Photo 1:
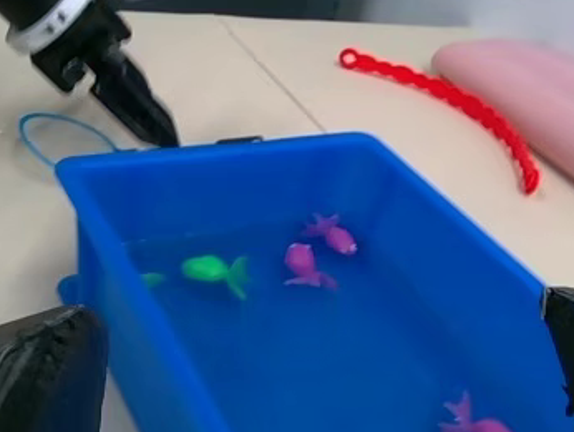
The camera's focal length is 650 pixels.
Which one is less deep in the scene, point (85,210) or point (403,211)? The closer one is point (85,210).
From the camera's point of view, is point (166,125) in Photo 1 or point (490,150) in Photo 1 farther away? Farther: point (490,150) in Photo 1
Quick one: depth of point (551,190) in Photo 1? It's roughly 595 millimeters from the lens.
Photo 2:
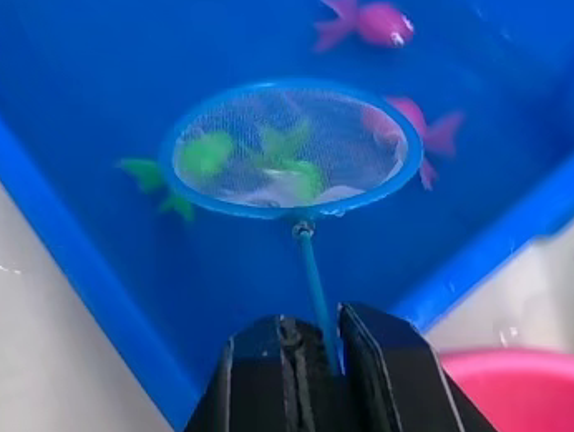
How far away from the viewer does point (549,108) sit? I'd estimate 257 millimeters.
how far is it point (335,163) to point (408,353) My estimate is 124 millimeters.
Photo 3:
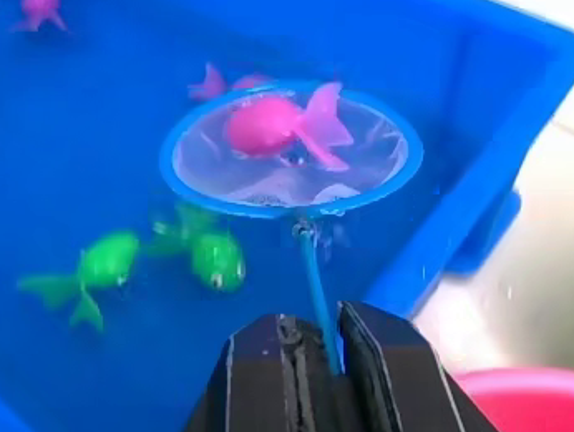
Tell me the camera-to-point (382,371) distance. The camera is 69 millimeters from point (382,371).
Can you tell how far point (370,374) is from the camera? 70 millimeters, roughly.
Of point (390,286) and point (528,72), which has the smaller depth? Going with point (390,286).
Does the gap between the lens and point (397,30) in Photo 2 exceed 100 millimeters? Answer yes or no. yes
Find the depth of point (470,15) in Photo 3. 217 millimeters from the camera.
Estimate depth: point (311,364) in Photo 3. About 75 millimeters from the camera.
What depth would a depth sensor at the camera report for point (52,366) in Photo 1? About 74 millimeters.
